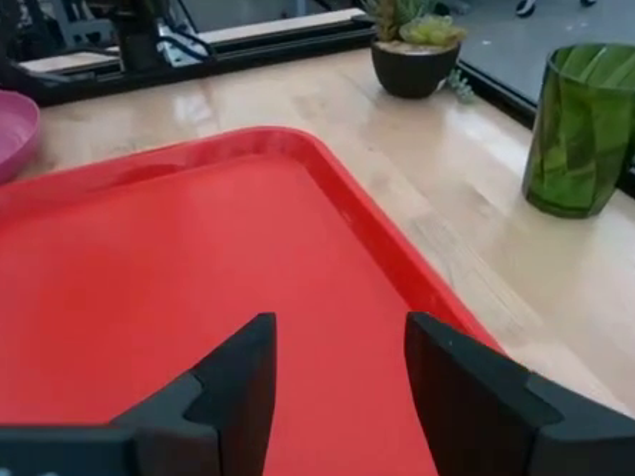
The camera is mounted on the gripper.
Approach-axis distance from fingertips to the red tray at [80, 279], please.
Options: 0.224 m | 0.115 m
0.224 m
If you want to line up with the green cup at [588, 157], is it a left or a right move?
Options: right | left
right
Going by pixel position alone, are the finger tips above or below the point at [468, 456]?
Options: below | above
above
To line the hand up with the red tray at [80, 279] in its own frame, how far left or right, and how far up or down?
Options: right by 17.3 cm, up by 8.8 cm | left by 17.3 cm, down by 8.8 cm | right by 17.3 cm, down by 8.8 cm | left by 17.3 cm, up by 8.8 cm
left by 17.3 cm, down by 8.8 cm
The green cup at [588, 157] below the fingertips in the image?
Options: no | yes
no
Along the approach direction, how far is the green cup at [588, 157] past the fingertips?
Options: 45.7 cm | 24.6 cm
24.6 cm
